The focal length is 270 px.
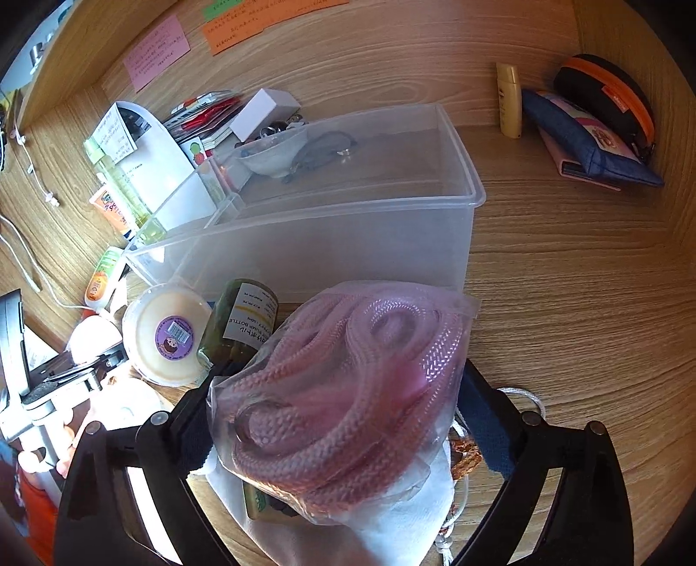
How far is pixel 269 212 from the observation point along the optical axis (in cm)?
27.5

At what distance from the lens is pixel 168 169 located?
0.274 meters

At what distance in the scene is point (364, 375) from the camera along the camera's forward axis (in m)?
0.074

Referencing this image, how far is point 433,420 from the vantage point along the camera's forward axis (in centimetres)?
6.9

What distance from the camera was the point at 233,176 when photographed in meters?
0.287

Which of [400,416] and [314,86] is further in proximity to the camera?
[314,86]

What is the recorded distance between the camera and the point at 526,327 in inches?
4.90

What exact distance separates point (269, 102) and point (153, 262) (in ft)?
0.746

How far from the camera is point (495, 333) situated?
129 millimetres

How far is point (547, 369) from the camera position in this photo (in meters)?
0.106

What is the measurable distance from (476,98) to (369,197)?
0.233 m

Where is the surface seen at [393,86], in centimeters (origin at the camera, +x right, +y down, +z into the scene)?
(6.5, -26.8, 27.8)

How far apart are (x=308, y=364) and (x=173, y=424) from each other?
5.1 cm

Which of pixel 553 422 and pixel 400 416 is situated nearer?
pixel 400 416

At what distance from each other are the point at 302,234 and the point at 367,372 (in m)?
0.075

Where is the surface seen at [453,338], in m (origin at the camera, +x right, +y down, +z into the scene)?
(0.040, 0.018, 0.092)
